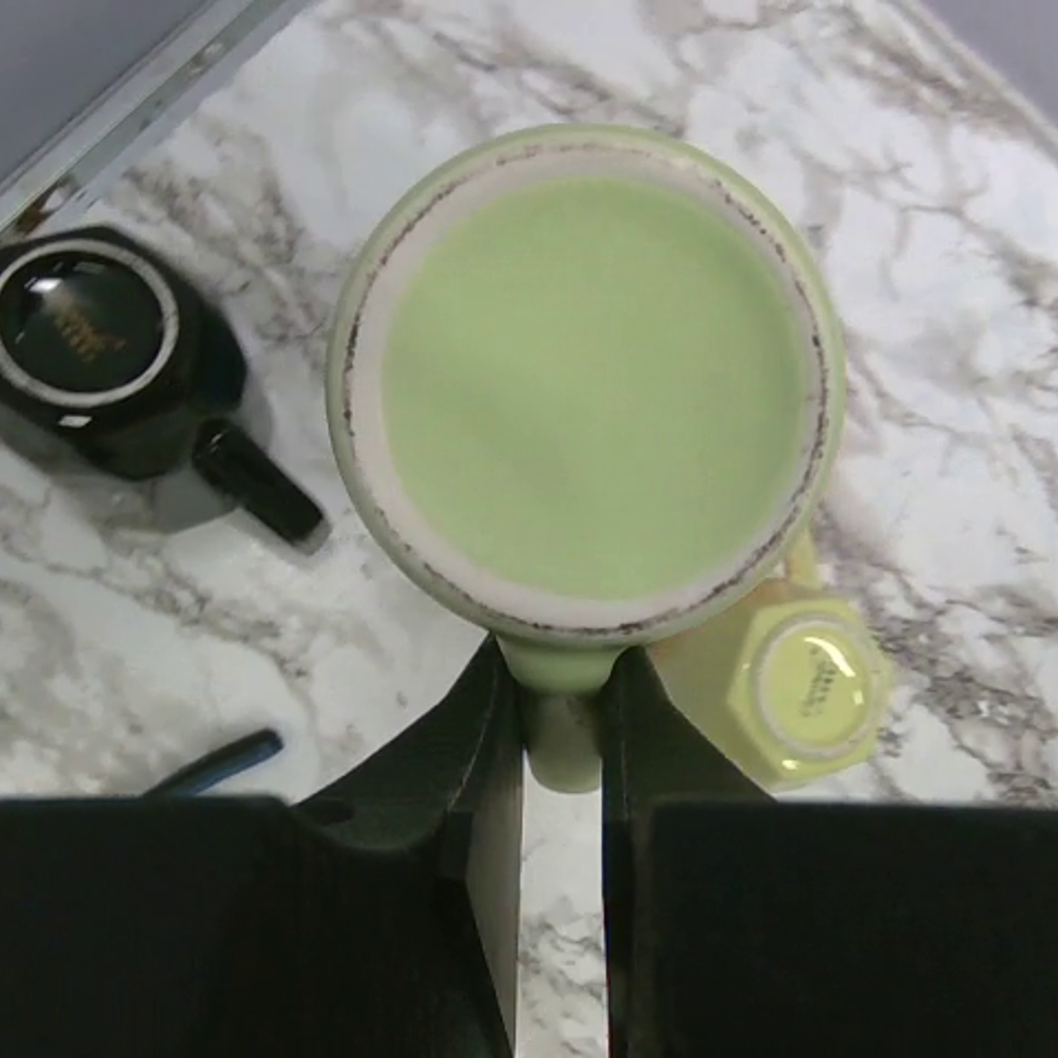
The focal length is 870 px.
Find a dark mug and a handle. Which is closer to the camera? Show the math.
Dark mug: at (95, 347), depth ~ 23.5 cm
Handle: at (228, 457), depth ~ 27.8 cm
Depths: 23.5 < 27.8
Closer to the camera: dark mug
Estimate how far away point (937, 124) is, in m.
0.485
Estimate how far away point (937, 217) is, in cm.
47.5
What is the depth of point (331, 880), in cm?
4.5
